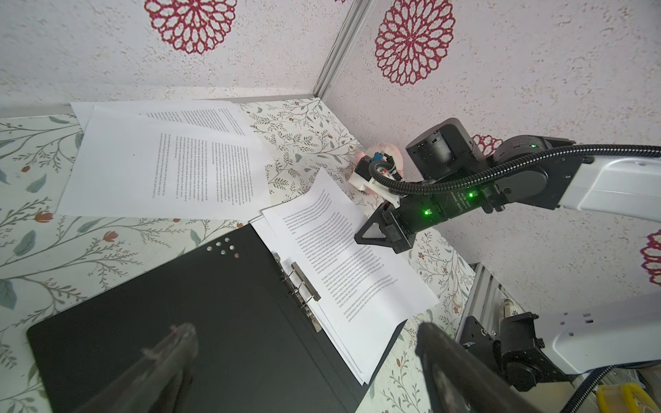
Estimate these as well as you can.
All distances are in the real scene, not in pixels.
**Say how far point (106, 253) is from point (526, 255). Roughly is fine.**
887 millimetres

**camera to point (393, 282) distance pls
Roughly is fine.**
485 millimetres

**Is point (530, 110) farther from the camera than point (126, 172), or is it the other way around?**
Point (530, 110)

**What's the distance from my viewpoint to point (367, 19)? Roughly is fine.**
684 millimetres

